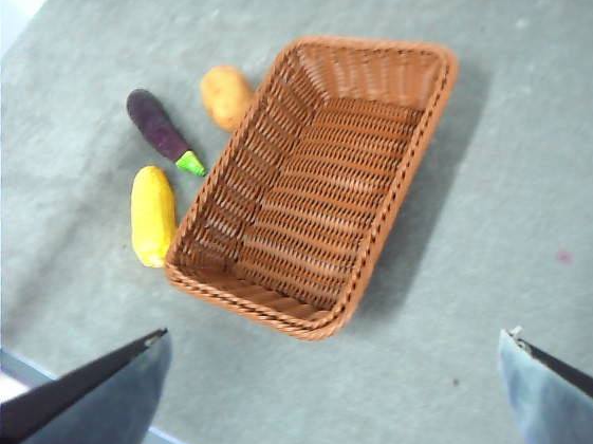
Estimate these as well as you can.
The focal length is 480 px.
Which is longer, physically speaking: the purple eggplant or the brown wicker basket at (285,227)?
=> the brown wicker basket
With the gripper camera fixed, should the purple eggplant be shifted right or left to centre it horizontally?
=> right
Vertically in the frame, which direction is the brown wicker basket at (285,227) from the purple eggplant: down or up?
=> down
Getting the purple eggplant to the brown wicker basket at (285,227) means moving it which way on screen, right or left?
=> right
